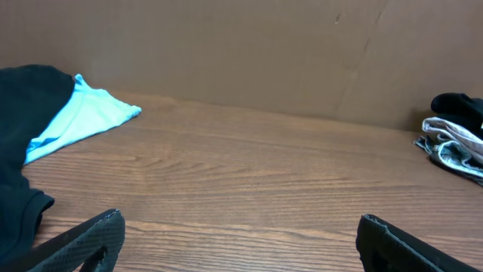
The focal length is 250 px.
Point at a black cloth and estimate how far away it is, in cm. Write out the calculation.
Pixel: (458, 109)
Opposite edges: (456, 122), (468, 96)
Apparent size = √((468 − 456)² + (122 − 96)²) = 29 px
True size ≈ 6.7 cm
Depth = focal length × true size ÷ apparent size = 250 × 6.7 ÷ 29 = 57.8 cm
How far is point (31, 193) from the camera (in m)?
0.232
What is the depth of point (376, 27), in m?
0.555
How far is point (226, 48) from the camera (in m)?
0.541
